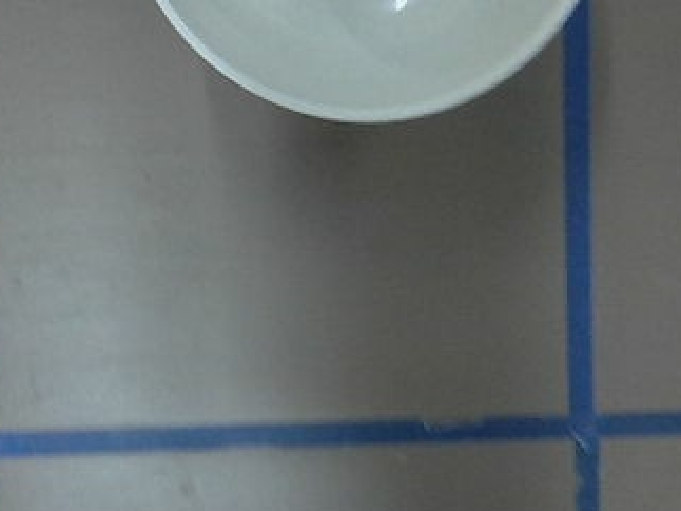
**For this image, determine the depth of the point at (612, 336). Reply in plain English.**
In camera coordinates, the point at (612, 336) has a depth of 408 millimeters.

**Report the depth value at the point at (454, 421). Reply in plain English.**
The photo places the point at (454, 421) at a depth of 413 millimeters.

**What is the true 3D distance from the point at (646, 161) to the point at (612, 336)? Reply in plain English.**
Measured point to point, the point at (646, 161) and the point at (612, 336) are 72 millimeters apart.

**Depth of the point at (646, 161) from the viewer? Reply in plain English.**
From where the picture was taken, the point at (646, 161) is about 393 millimeters away.

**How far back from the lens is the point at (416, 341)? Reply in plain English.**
Measured from the camera, the point at (416, 341) is 405 millimeters away.

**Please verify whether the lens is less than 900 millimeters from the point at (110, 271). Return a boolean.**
True

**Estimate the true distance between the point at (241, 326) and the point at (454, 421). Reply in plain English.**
In the real scene, the point at (241, 326) and the point at (454, 421) are separated by 97 millimeters, point to point.

